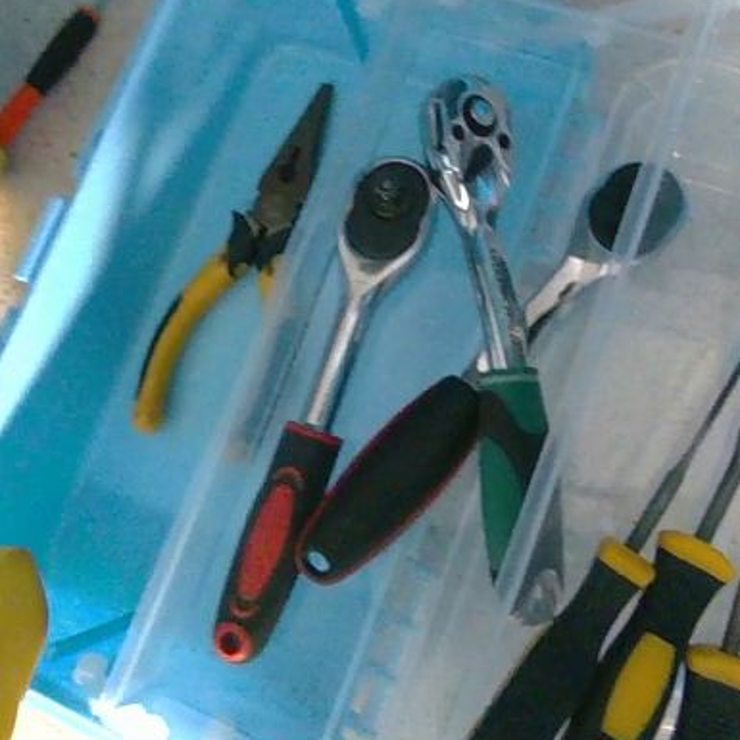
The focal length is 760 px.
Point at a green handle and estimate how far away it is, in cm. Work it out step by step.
Pixel: (512, 408)
Edges: (481, 472), (533, 472)
Size in the image = 533 - 481 = 52 px
Actual size ≈ 1.3 cm
Distance from the camera = focal length · actual size / size in the image = 760 · 1.3 / 52 = 19.0 cm
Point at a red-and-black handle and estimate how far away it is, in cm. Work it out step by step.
Pixel: (260, 581)
Edges: (233, 662), (311, 427)
Size in the image = √((311 - 233)² + (662 - 427)²) = 248 px
Actual size ≈ 6.6 cm
Distance from the camera = focal length · actual size / size in the image = 760 · 6.6 / 248 = 20.2 cm
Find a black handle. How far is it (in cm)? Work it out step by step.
Pixel: (414, 456)
Edges: (306, 575), (475, 391)
Size in the image = √((475 - 306)² + (575 - 391)²) = 250 px
Actual size ≈ 6.8 cm
Distance from the camera = focal length · actual size / size in the image = 760 · 6.8 / 250 = 20.7 cm
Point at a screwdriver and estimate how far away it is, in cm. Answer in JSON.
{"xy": [619, 712], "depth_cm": 15.7}
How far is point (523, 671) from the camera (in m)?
0.160
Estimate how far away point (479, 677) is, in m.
0.169
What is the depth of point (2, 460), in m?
0.265
